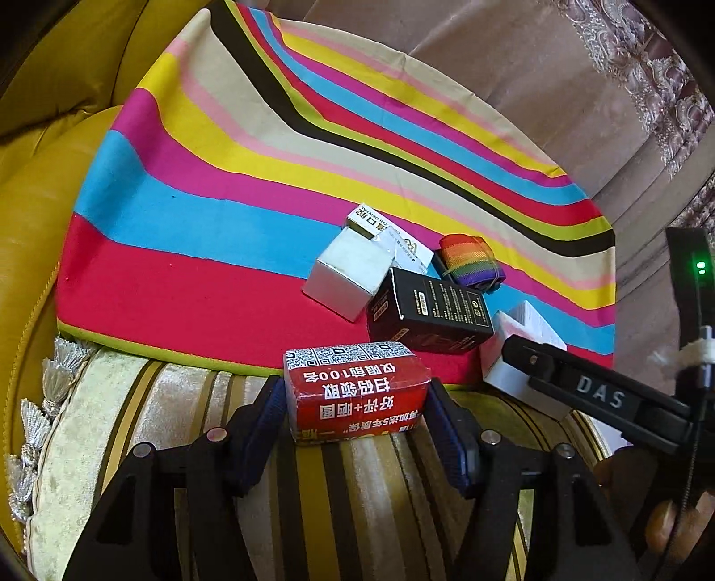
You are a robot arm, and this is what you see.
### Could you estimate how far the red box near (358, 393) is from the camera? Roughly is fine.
96 millimeters.

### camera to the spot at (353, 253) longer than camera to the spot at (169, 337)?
Yes.

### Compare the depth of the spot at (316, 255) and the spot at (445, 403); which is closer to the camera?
The spot at (445, 403).

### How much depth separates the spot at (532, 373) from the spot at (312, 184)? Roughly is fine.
124 millimeters.

